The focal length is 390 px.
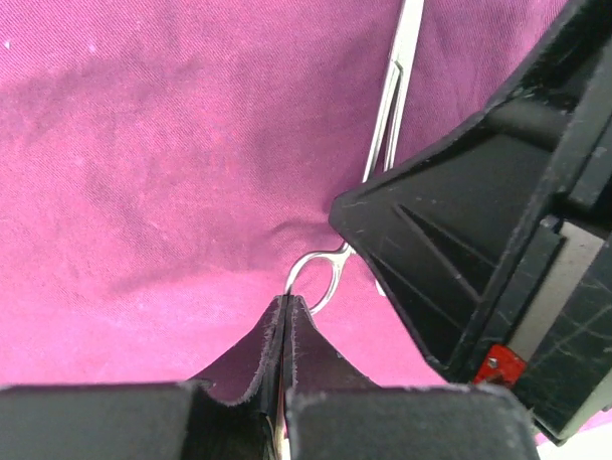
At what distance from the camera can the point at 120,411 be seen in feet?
0.105

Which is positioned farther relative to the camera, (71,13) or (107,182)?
(107,182)

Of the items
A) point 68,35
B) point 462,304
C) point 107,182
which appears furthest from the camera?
point 107,182

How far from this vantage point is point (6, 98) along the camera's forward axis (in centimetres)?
12.1

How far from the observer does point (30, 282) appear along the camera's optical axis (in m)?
0.152

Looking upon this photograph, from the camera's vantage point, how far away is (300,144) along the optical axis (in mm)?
147

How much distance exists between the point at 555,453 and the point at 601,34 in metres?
0.375

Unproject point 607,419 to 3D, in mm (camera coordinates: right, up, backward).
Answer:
(247, -154, -311)

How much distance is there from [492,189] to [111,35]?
0.117 meters

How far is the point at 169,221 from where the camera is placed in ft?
0.498

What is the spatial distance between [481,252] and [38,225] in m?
0.147

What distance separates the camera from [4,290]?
15.1 centimetres

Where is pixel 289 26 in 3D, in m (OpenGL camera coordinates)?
(-0.005, 0.066, -0.127)

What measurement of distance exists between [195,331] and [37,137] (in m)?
0.099

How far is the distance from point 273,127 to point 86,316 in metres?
0.111

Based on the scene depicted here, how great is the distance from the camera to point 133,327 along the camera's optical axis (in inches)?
6.75

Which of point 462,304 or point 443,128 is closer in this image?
point 462,304

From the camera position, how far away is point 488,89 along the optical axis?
151 millimetres

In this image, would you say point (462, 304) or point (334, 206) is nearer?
point (462, 304)

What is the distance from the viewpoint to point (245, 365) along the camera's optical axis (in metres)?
0.082

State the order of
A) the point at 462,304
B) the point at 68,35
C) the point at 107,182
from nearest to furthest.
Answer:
the point at 462,304
the point at 68,35
the point at 107,182

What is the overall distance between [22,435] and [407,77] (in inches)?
5.74

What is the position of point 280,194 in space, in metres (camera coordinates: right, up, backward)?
(-0.010, 0.014, -0.156)
